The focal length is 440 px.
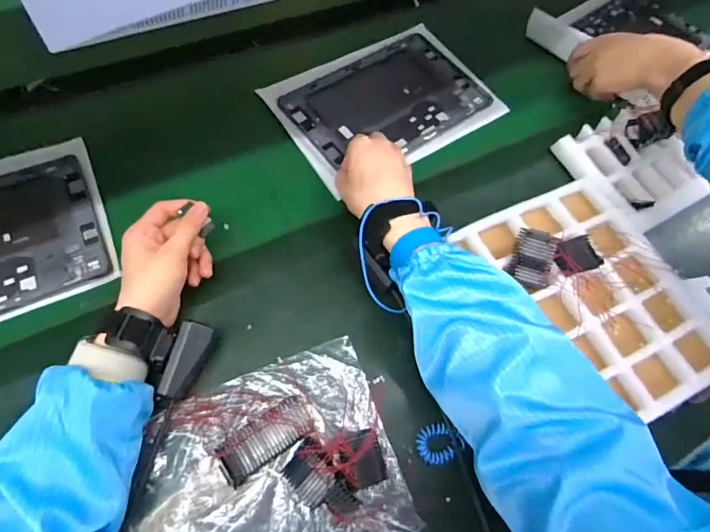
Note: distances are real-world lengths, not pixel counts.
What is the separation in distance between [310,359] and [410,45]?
1.610 feet

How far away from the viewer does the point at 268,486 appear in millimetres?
392

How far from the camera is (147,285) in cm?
38.5

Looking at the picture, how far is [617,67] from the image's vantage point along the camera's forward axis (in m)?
0.560

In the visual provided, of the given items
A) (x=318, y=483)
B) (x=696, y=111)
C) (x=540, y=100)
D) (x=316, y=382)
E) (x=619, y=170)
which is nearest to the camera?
(x=318, y=483)

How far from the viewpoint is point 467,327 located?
1.202ft

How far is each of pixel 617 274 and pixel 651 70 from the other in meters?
0.254

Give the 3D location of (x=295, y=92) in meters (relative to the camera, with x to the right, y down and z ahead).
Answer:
(-0.081, -0.235, 0.599)

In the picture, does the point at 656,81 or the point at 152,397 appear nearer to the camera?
the point at 152,397

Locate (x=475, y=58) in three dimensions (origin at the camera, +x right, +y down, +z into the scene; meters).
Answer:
(0.184, -0.317, 0.676)

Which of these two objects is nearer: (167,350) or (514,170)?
(167,350)

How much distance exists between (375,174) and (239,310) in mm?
196

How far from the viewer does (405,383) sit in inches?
17.09

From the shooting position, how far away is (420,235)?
1.390ft

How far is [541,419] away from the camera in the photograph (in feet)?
1.056

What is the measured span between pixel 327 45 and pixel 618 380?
1.922 ft

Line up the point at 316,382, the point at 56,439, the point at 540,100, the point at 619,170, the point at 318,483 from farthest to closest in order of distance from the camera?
the point at 540,100
the point at 619,170
the point at 316,382
the point at 318,483
the point at 56,439

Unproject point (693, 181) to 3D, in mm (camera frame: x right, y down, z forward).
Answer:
(412, -103, 538)

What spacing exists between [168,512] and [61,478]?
99 millimetres

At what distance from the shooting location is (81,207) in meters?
0.493

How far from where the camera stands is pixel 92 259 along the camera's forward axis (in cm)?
47.0

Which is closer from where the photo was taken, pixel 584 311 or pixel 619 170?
pixel 584 311

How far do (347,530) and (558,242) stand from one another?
354 mm
